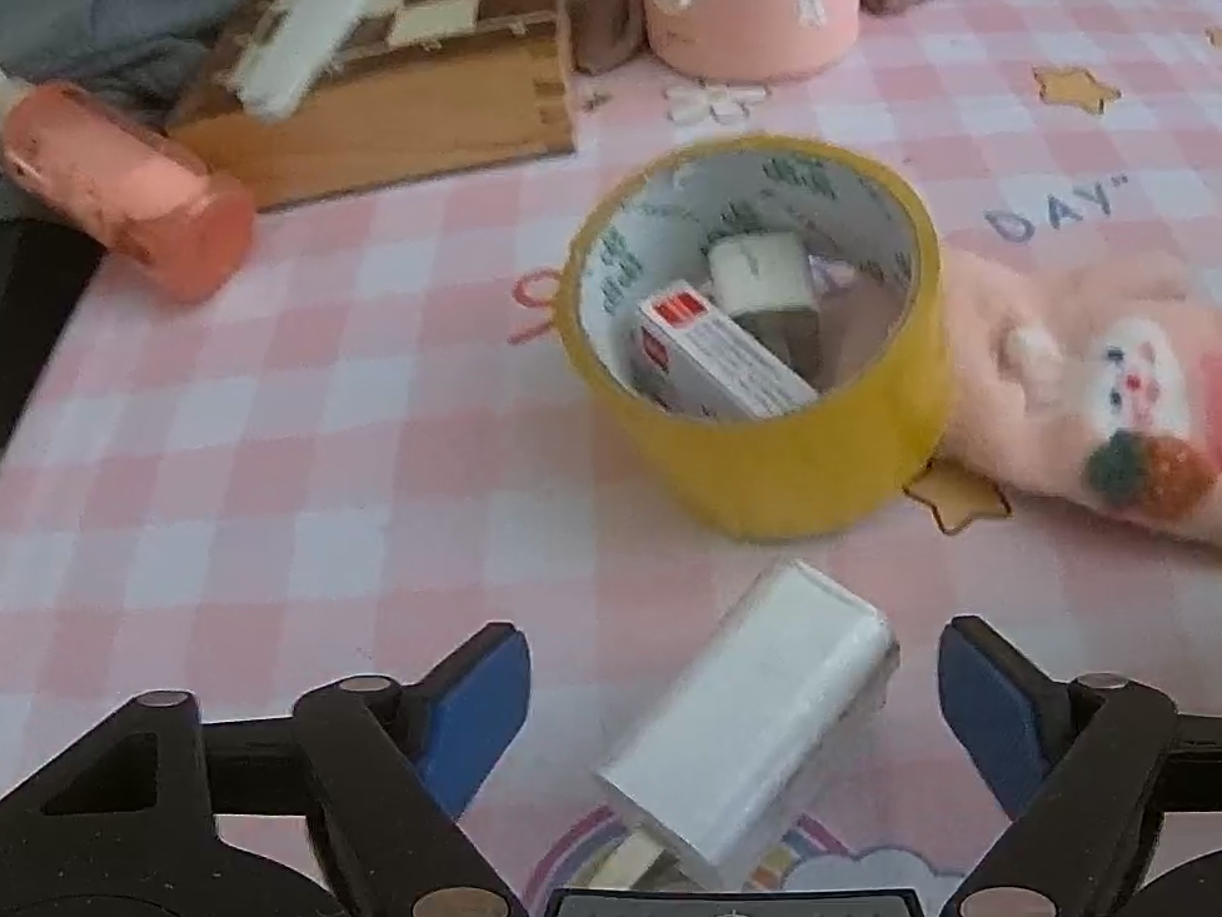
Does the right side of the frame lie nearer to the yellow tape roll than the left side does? yes
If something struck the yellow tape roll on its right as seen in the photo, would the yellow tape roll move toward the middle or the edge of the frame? the middle
